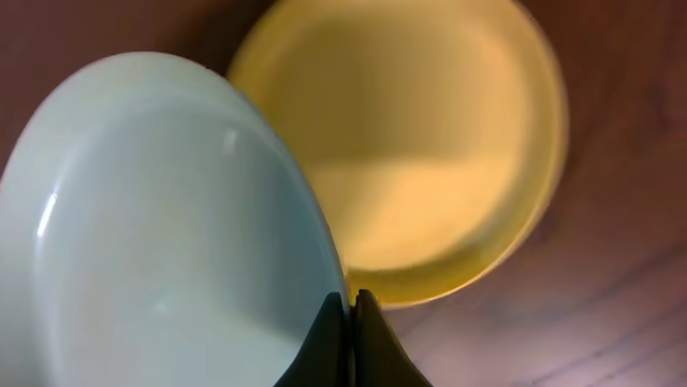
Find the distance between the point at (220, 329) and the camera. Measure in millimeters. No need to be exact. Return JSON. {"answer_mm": 119}
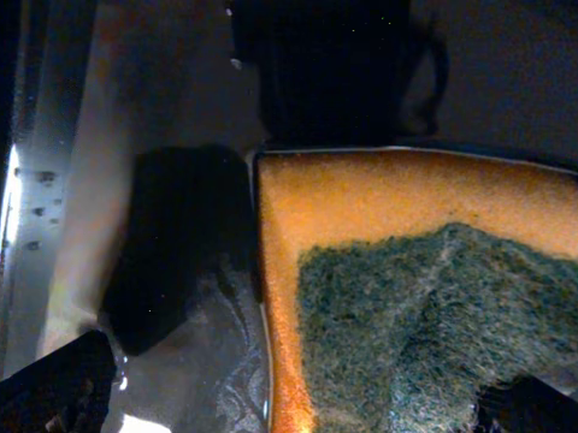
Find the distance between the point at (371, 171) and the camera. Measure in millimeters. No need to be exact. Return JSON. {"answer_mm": 79}
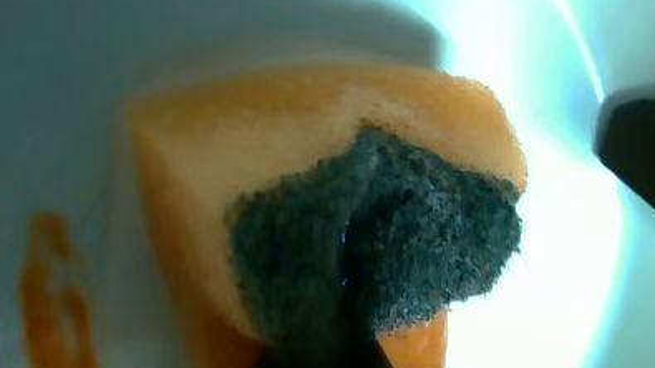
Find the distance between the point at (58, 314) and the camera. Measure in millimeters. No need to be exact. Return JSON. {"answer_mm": 84}
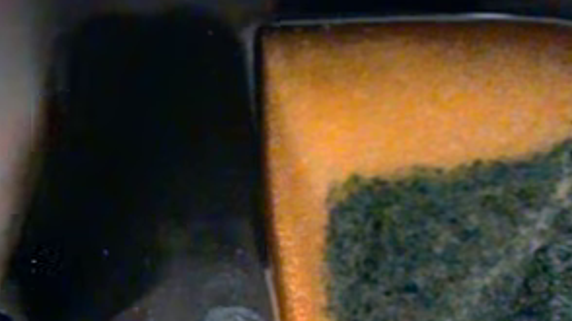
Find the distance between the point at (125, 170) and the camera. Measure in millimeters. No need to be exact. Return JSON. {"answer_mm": 86}
